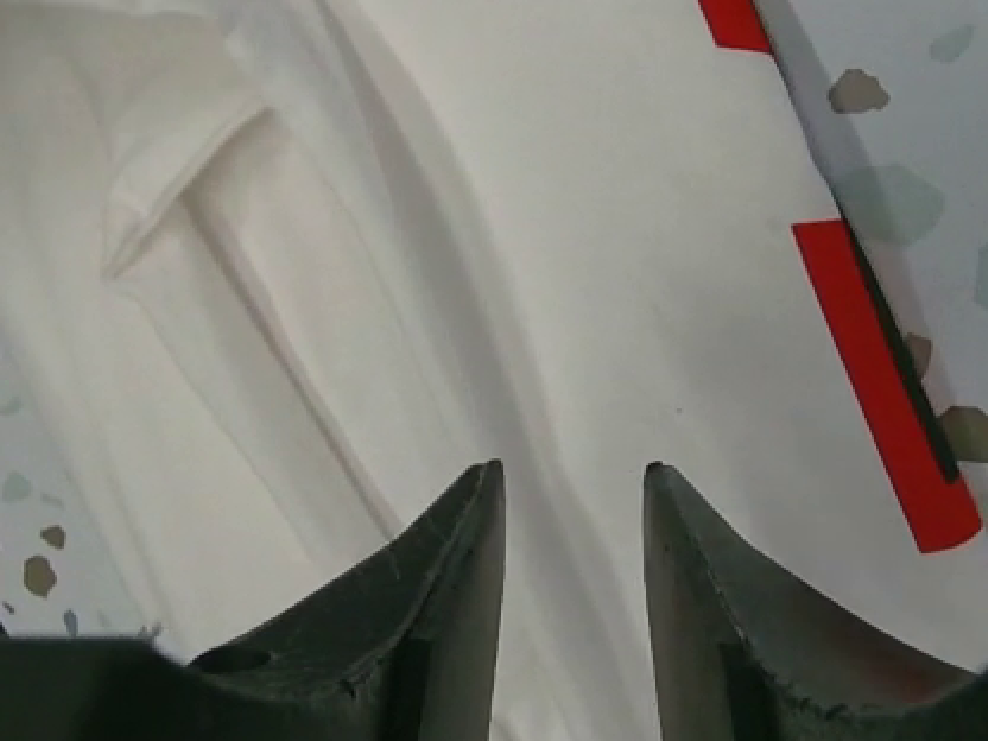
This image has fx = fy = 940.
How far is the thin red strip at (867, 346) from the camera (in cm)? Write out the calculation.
Actual size: about 7.2 cm
Edges: (814, 223), (955, 545)
Size in the image = sqrt((955 - 814)^2 + (545 - 223)^2) = 352 px
Depth = focal length * actual size / size in the image = 940 * 7.2 / 352 = 19.2 cm
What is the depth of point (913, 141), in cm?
17.7
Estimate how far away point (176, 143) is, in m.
0.24
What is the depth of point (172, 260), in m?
0.26
